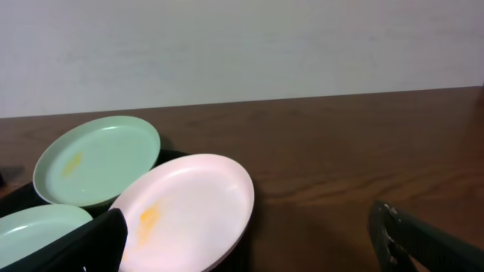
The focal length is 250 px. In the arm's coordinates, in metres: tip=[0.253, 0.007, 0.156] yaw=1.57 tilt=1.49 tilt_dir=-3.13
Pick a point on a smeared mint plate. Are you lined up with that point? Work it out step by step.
Smeared mint plate: at (98, 158)
Where the gripper would land if lowered straight down: below the image
Error right in the image ≈ -0.245 m
Error up in the image ≈ 0.261 m
Image right, in the arm's axes = (cos(yaw), sin(yaw)) = (cos(1.57), sin(1.57)) = (0.001, 1.000)
Image up, in the arm's axes = (-sin(yaw), cos(yaw)) = (-1.000, 0.001)
Move = error right × image right + error up × image up = -0.245 × (0.001, 1.000) + 0.261 × (-1.000, 0.001) = (-0.261, -0.245) m
Goal = tip + move = (0.253, 0.007) + (-0.261, -0.245) = (-0.008, -0.238) m
Length of the move = √((-0.261)² + (-0.245)²) = 0.358 m
Lined up (within 0.02 m)? 0.358 ≥ 0.02, so no
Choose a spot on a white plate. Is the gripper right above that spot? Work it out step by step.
White plate: at (185, 215)
Where the gripper would land if lowered straight down: below the image
Error right in the image ≈ -0.081 m
Error up in the image ≈ 0.148 m
Image right, in the arm's axes = (cos(yaw), sin(yaw)) = (cos(1.57), sin(1.57)) = (0.001, 1.000)
Image up, in the arm's axes = (-sin(yaw), cos(yaw)) = (-1.000, 0.001)
Move = error right × image right + error up × image up = -0.081 × (0.001, 1.000) + 0.148 × (-1.000, 0.001) = (-0.148, -0.081) m
Goal = tip + move = (0.253, 0.007) + (-0.148, -0.081) = (0.105, -0.074) m
Length of the move = √((-0.148)² + (-0.081)²) = 0.169 m
Lined up (within 0.02 m)? 0.169 ≥ 0.02, so no
